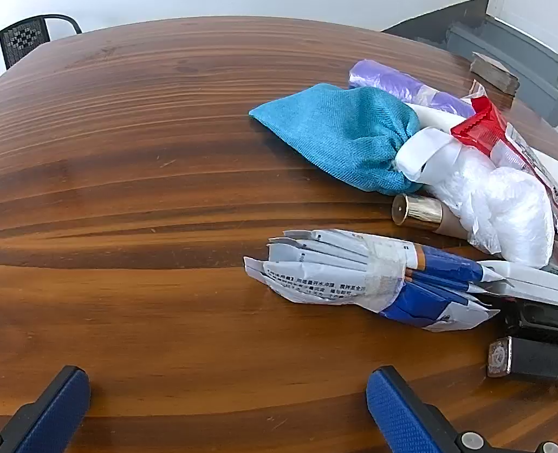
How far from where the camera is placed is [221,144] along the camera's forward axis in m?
0.221

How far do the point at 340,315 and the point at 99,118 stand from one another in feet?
0.794

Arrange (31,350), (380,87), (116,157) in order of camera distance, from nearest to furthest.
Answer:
1. (31,350)
2. (116,157)
3. (380,87)

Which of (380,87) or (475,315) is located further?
(380,87)

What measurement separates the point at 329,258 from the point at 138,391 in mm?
88

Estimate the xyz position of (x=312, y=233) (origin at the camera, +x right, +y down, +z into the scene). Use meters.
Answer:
(0.013, 0.003, 0.127)

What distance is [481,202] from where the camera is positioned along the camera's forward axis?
149mm

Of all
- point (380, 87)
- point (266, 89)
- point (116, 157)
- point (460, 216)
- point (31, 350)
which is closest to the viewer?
point (31, 350)

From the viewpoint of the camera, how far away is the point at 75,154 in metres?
0.205

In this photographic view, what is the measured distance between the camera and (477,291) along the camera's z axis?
0.131 meters

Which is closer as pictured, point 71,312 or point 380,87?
point 71,312

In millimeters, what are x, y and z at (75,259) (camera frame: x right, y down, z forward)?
(-100, 14, 142)

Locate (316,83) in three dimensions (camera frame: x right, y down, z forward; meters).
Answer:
(0.043, -0.150, 0.325)

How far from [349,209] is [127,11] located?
6.029 feet

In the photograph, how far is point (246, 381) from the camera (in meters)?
0.114

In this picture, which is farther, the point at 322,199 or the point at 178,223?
the point at 322,199

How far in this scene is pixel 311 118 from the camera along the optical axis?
21.1 centimetres

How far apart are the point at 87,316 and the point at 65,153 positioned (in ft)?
0.479

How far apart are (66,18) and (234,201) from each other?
1.823 meters

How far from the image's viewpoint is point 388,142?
0.593ft

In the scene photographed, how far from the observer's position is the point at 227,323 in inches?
5.12

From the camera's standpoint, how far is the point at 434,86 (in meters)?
0.404

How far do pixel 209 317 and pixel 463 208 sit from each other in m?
0.140
